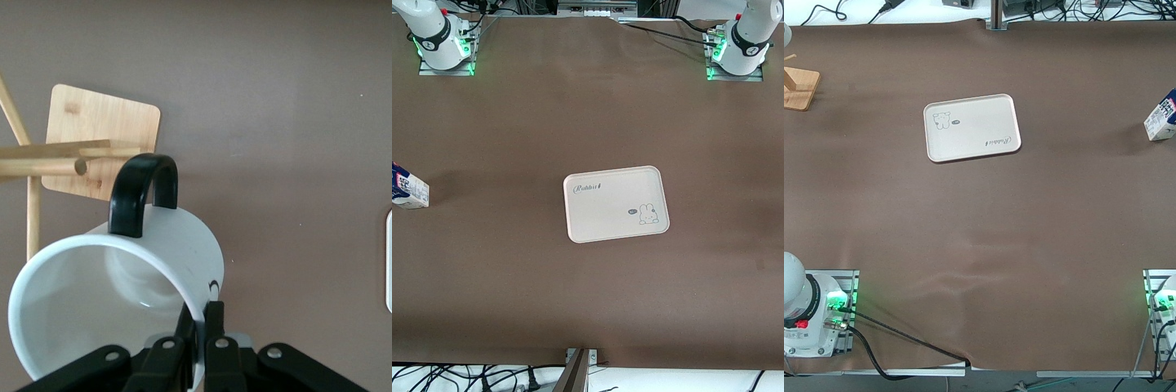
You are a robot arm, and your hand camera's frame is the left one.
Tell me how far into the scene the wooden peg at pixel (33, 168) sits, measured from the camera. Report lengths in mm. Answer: 192mm
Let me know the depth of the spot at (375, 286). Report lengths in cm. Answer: 54.6cm
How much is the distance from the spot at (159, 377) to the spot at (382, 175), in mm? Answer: 536mm
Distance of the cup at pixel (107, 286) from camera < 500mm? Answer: Yep
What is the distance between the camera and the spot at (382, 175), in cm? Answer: 50.9cm
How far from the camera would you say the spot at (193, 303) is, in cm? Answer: 14.0cm
